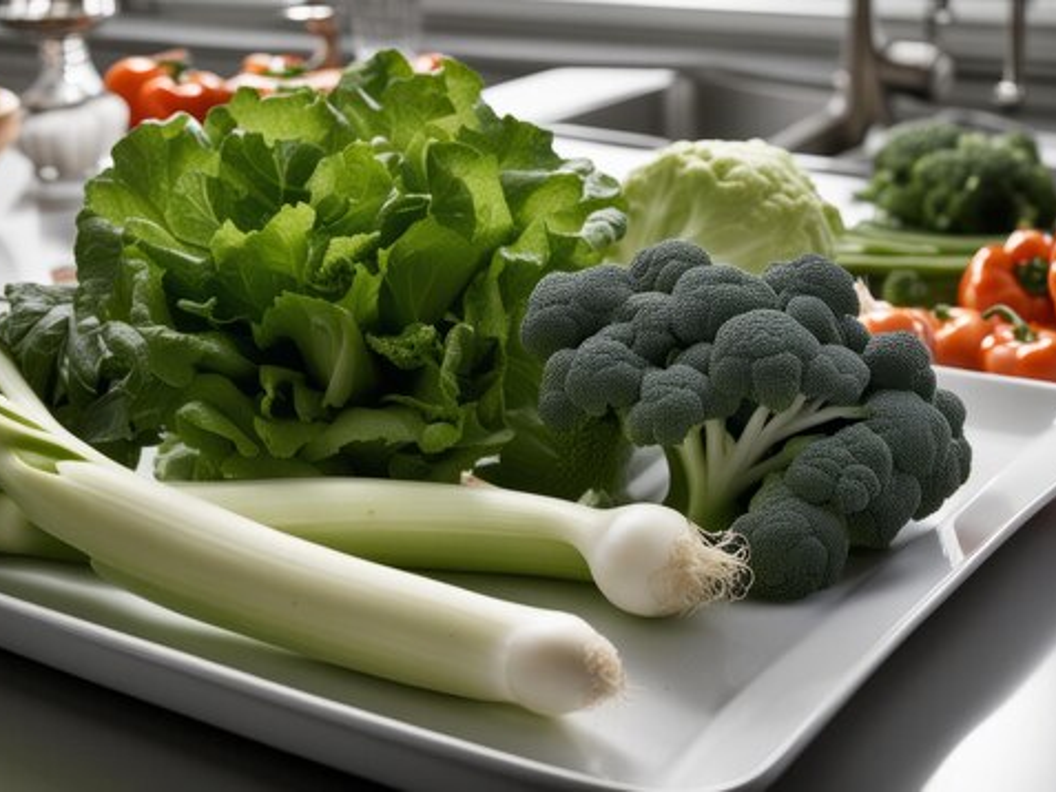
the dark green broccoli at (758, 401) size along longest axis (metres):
0.202
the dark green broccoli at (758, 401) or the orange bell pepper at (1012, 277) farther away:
orange bell pepper
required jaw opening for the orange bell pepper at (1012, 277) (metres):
0.056
